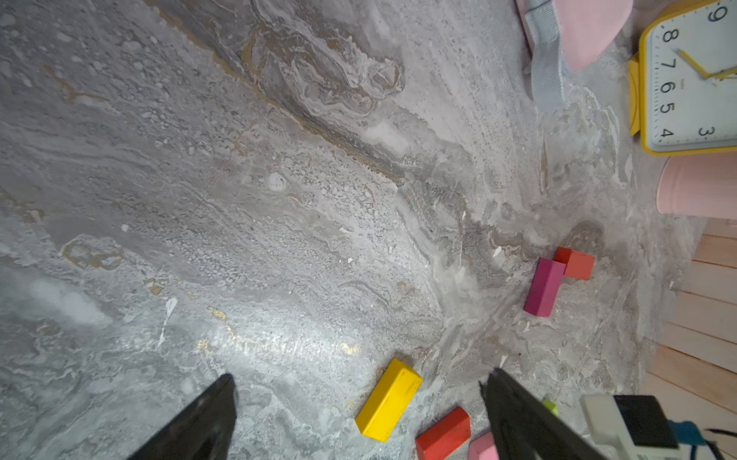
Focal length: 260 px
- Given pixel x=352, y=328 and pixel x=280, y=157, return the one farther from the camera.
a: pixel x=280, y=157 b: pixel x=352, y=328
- b: pixel x=352, y=328
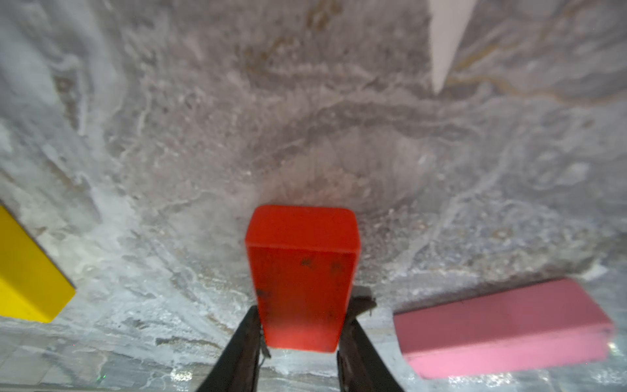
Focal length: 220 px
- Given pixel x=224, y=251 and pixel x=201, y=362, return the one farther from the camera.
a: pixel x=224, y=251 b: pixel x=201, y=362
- b: pixel x=201, y=362
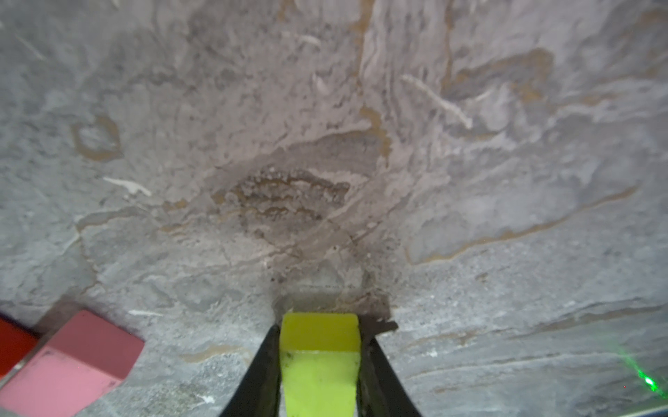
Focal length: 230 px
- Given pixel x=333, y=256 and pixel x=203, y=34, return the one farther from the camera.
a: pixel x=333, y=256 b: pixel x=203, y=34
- a: pixel x=333, y=256
